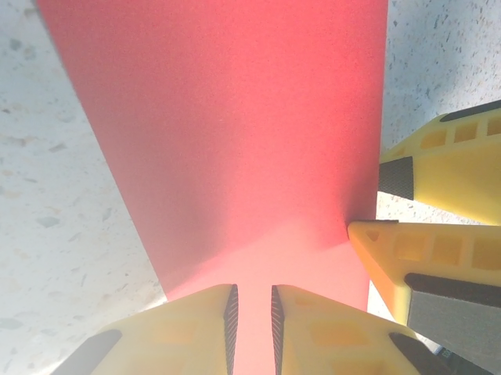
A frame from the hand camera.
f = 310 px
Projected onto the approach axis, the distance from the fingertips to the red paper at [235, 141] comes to 0.02 metres.
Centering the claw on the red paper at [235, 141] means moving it 0.01 metres to the left and 0.04 metres up.
